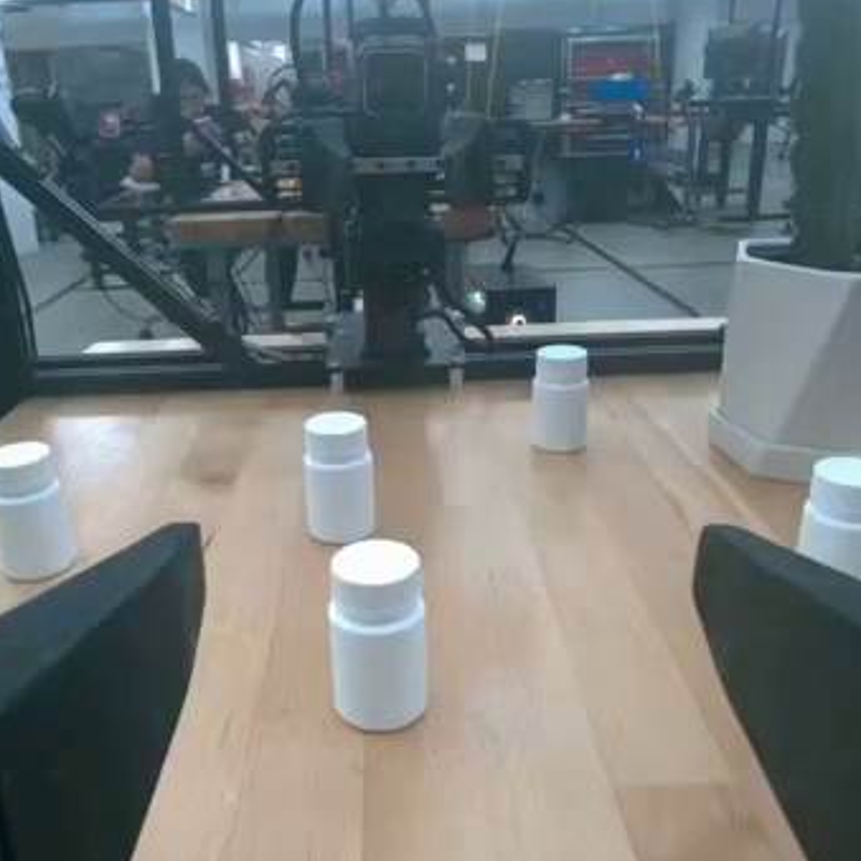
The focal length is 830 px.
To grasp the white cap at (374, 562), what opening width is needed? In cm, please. I'd estimate 3.4 cm.
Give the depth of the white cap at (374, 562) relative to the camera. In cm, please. 33.4 cm.
